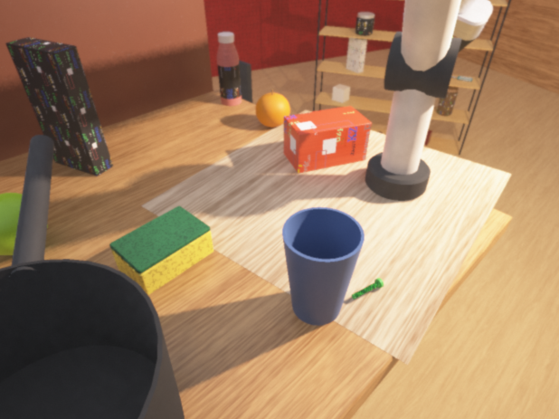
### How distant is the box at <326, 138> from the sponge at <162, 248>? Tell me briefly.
That's roughly 0.302m.

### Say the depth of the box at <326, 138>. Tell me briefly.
Somewhere near 0.596m.

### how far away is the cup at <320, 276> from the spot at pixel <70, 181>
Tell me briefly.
Approximately 0.455m.

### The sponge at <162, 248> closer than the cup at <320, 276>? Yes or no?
No

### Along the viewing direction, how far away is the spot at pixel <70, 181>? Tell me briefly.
I'd say 0.601m.

